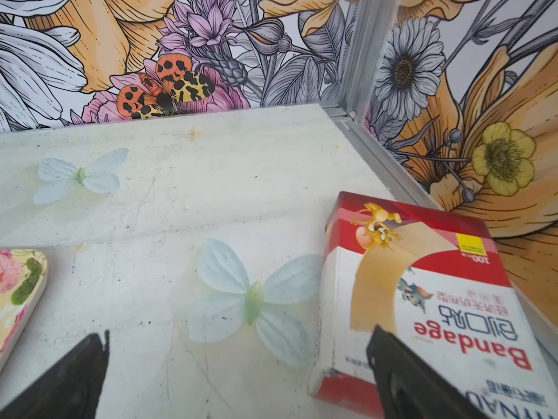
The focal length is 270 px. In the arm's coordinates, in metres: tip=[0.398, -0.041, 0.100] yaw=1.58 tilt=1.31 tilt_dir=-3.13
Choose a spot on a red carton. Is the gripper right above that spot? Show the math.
Red carton: at (413, 271)
Spot straight below the gripper: (245, 416)
Gap right in the picture ≈ 0.112 m
Gap up in the picture ≈ 0.063 m
Picture right, in the arm's axes = (cos(yaw), sin(yaw)) = (cos(1.58), sin(1.58)) = (-0.009, 1.000)
Picture up, in the arm's axes = (-sin(yaw), cos(yaw)) = (-1.000, -0.009)
Move = gap right × picture right + gap up × picture up = 0.112 × (-0.009, 1.000) + 0.063 × (-1.000, -0.009) = (-0.064, 0.111) m
Target = tip + move = (0.398, -0.041) + (-0.064, 0.111) = (0.334, 0.070) m
Length of the move = √((-0.064)² + 0.111²) = 0.128 m
Lined up (within 0.02 m)? 0.128 ≥ 0.02, so no
